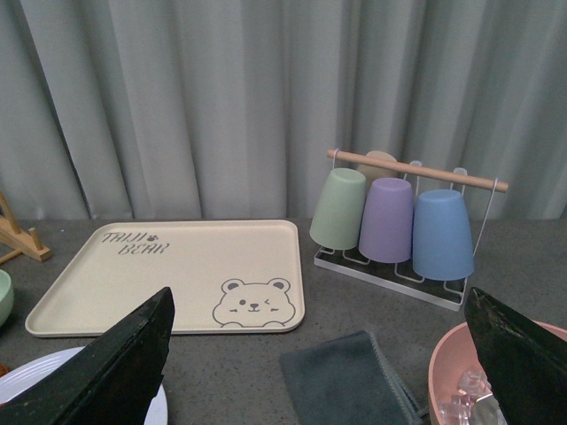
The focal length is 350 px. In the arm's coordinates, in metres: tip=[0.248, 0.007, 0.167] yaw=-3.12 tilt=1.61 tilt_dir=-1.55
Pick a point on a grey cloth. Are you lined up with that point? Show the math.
Grey cloth: pixel (341, 381)
Spot straight below the gripper: below the picture
Offset right in the picture ~ 0.047 m
Offset up in the picture ~ 0.186 m
Picture right, in the arm's axes = (cos(yaw), sin(yaw)) = (cos(-3.12), sin(-3.12)) = (-1.000, -0.022)
Picture up, in the arm's axes = (-sin(yaw), cos(yaw)) = (0.022, -1.000)
Move = offset right * picture right + offset up * picture up = 0.047 * (-1.000, -0.022) + 0.186 * (0.022, -1.000) = (-0.043, -0.187) m
Goal = tip + move = (0.248, 0.007) + (-0.043, -0.187) = (0.205, -0.180) m
Length of the move = sqrt((-0.043)**2 + (-0.187)**2) = 0.192 m
Lined up (within 0.02 m)? 0.192 >= 0.02, so no
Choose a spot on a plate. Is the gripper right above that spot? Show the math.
Plate: pixel (14, 382)
Spot straight below the gripper: below the picture
Offset right in the picture ~ -0.306 m
Offset up in the picture ~ 0.171 m
Picture right, in the arm's axes = (cos(yaw), sin(yaw)) = (cos(-3.12), sin(-3.12)) = (-1.000, -0.022)
Picture up, in the arm's axes = (-sin(yaw), cos(yaw)) = (0.022, -1.000)
Move = offset right * picture right + offset up * picture up = -0.306 * (-1.000, -0.022) + 0.171 * (0.022, -1.000) = (0.310, -0.164) m
Goal = tip + move = (0.248, 0.007) + (0.310, -0.164) = (0.558, -0.157) m
Length of the move = sqrt(0.310**2 + (-0.164)**2) = 0.351 m
Lined up (within 0.02 m)? 0.351 >= 0.02, so no
